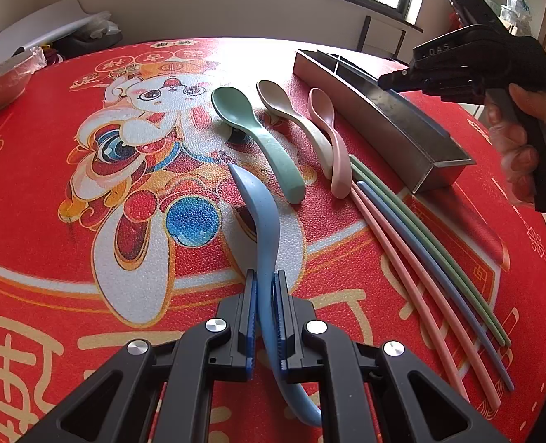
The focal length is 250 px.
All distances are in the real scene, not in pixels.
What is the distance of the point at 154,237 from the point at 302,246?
88mm

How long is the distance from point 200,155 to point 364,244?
0.450 ft

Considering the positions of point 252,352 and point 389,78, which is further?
point 389,78

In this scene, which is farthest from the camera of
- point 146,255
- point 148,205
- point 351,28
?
point 351,28

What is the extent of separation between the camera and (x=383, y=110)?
0.988 feet

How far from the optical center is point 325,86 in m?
0.281

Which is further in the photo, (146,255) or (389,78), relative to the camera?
(389,78)

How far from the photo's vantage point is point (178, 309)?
0.378 ft

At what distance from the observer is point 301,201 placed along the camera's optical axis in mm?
170

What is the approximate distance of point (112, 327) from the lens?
101mm

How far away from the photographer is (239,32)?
3.262ft

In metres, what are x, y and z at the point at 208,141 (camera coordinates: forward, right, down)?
(0.200, -0.054, -0.067)

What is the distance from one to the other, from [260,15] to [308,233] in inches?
51.19

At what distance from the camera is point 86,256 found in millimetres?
120

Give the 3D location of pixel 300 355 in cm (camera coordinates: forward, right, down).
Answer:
(7.1, 0.9, 4.1)

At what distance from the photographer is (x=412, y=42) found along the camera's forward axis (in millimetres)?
1272

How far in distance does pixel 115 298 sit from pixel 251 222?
92 mm
